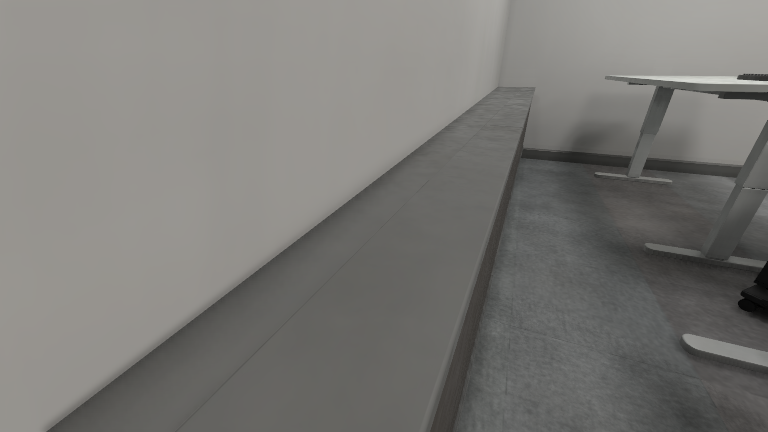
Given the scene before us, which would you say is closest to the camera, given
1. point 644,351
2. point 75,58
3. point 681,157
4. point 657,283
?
point 75,58

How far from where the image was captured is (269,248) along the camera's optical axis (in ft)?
0.85

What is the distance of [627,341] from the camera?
0.97m

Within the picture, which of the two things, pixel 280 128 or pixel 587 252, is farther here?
pixel 587 252

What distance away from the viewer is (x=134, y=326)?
0.552 feet

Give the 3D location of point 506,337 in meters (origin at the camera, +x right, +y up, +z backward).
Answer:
(0.399, -0.395, -0.986)

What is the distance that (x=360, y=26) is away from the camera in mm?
340

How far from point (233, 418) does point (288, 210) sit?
0.17 metres

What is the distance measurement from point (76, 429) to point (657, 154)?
11.496 ft

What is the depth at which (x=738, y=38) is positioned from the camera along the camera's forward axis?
2.13m

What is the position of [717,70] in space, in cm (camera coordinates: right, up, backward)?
(245.4, 107.1, -223.1)

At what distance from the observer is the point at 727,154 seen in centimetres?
239.6

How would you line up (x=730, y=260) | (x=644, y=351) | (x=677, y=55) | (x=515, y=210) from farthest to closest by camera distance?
(x=677, y=55), (x=515, y=210), (x=730, y=260), (x=644, y=351)

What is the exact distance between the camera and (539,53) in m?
2.59

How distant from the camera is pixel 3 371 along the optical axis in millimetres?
124

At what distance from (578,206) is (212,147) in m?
2.19

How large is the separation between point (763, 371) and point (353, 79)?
1.37 meters

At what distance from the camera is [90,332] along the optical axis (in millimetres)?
149

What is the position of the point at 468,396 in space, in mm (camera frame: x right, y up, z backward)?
(225, -482, -809)

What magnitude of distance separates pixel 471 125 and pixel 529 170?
6.530 ft

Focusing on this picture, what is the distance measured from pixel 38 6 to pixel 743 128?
365.0 centimetres

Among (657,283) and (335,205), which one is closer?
(335,205)

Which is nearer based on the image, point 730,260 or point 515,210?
point 730,260
